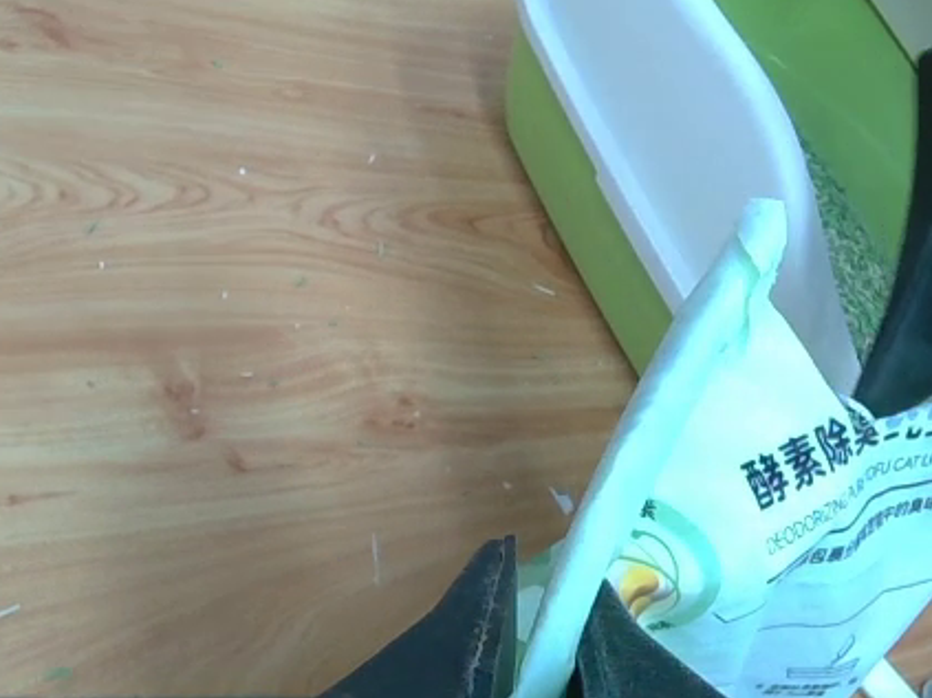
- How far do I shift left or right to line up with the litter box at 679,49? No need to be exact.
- 0.05 m to the right.
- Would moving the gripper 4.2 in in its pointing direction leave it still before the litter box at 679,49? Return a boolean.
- True
